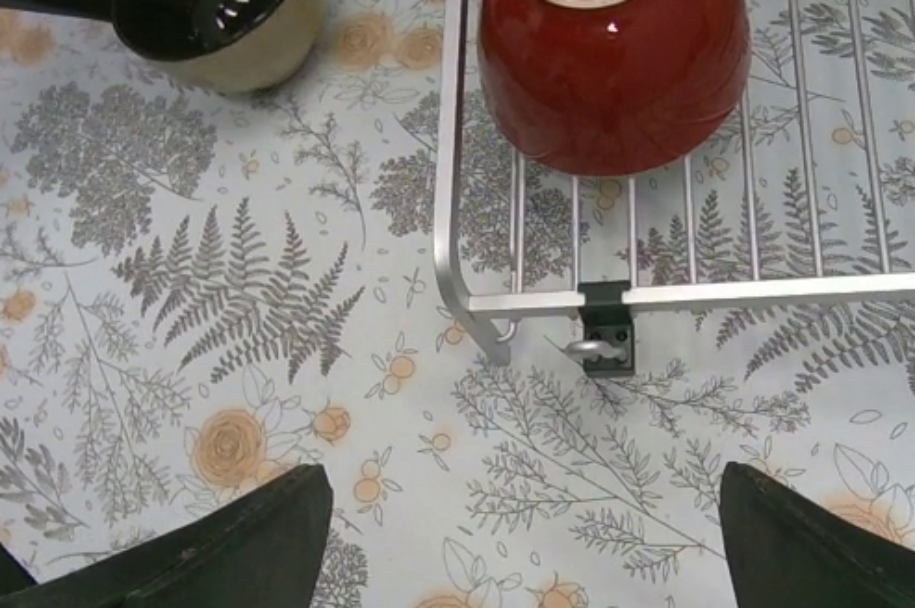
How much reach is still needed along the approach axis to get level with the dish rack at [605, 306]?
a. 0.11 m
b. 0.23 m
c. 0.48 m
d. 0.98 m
a. 0.11 m
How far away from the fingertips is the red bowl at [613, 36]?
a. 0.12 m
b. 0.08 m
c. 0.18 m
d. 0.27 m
c. 0.18 m
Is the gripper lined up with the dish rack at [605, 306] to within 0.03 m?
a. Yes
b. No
b. No
